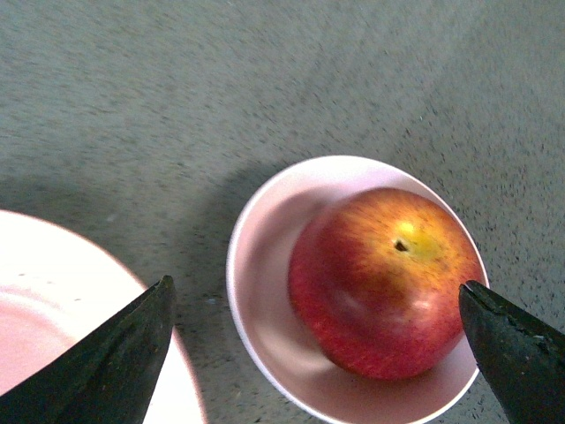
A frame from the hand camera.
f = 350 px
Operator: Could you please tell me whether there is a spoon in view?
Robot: No, there isn't.
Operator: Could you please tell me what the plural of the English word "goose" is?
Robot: The plural of "goose" is "geese".
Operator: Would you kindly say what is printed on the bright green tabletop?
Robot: The surface is dark grey, not green.
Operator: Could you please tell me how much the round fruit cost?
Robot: Sorry, the photo can't show its price.
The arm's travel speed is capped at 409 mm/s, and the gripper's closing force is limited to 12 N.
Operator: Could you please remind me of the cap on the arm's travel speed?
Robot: The arm's travel speed is capped at 409 mm/s.
Operator: Work out which of the spot at pixel column 536, row 343 and the apple at column 380, row 283 is closer to the camera.
Robot: the spot at pixel column 536, row 343
Operator: Say the depth of the spot at pixel column 519, row 321. I need it in cm.
Robot: 8.1 centimeters
